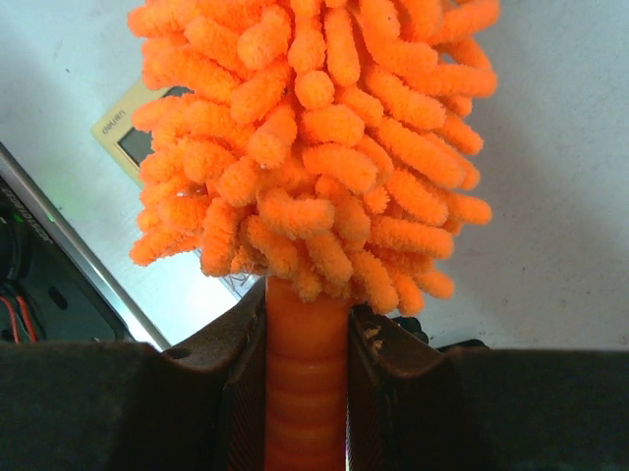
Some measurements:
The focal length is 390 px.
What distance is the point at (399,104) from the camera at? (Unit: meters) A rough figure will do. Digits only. 0.09
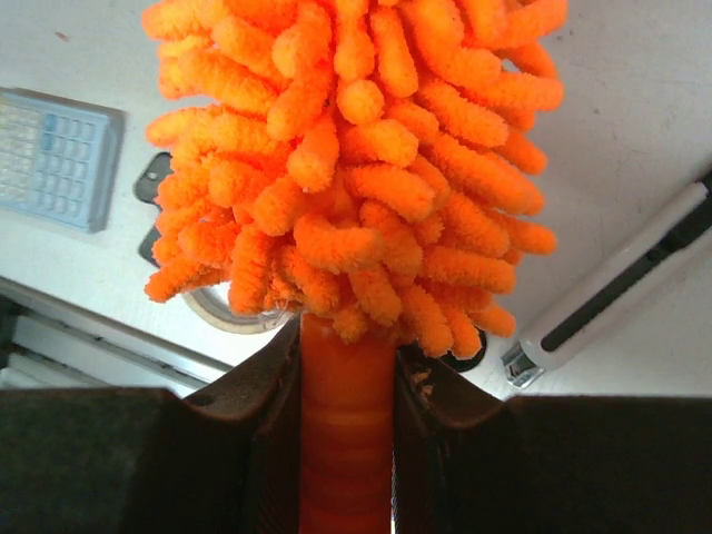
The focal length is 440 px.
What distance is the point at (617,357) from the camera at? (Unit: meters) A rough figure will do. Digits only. 0.24
